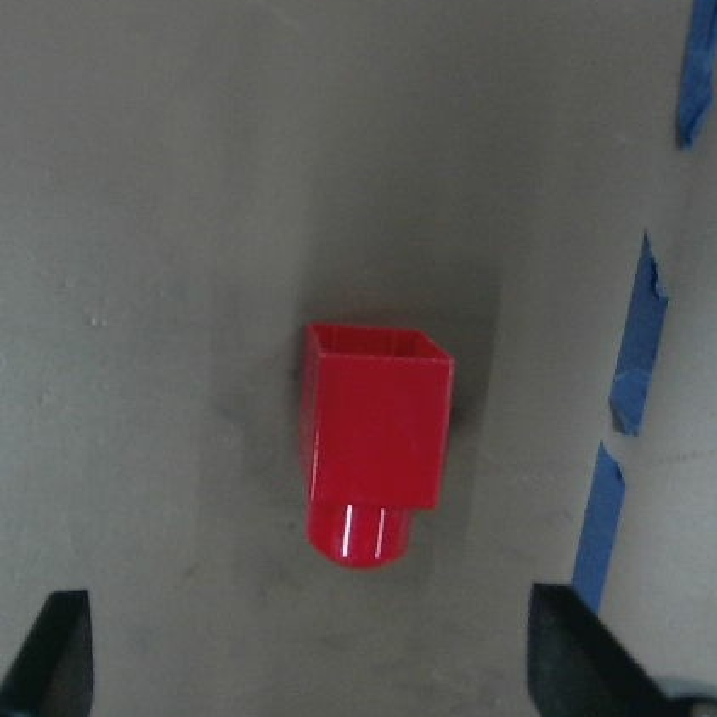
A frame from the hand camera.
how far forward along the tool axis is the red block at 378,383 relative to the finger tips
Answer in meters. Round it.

0.02 m.

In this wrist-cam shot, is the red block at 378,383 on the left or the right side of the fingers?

Right.

